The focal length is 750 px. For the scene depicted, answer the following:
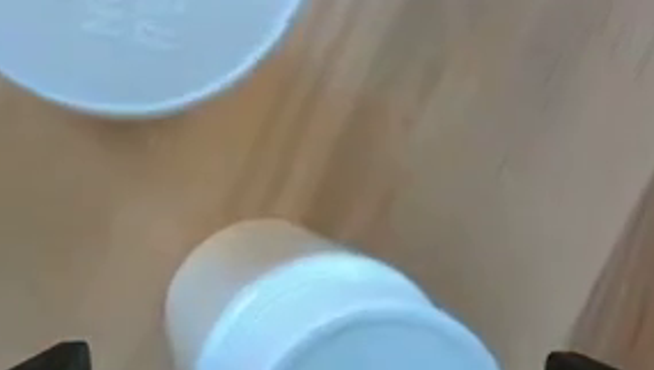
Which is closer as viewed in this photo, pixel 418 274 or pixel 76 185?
pixel 76 185

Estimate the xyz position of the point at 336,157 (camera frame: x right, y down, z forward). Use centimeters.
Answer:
(0.1, -0.5, 15.5)

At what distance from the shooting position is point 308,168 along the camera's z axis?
15.3 centimetres

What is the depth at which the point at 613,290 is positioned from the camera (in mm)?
176

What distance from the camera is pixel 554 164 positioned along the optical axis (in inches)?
6.67

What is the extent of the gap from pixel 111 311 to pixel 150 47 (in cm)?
7.9

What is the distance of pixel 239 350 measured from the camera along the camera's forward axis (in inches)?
3.53

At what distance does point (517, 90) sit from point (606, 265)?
0.05 metres

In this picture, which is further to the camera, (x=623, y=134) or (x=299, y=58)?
(x=623, y=134)

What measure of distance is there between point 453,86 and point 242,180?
0.05m

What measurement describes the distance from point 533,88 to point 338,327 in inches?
3.92

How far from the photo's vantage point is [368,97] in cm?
15.6

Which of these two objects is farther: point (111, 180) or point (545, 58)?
point (545, 58)

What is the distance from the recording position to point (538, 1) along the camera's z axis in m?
0.17

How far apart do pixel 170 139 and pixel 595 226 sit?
0.10m

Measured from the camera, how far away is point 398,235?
0.523 ft

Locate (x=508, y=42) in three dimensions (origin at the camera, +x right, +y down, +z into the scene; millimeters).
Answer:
(38, -30, 165)

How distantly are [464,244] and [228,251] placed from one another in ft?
0.18

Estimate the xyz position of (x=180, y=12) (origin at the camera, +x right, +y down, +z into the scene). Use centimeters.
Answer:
(-1.6, -1.8, 8.0)

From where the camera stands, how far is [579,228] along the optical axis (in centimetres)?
17.2

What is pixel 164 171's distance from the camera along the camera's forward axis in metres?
0.14
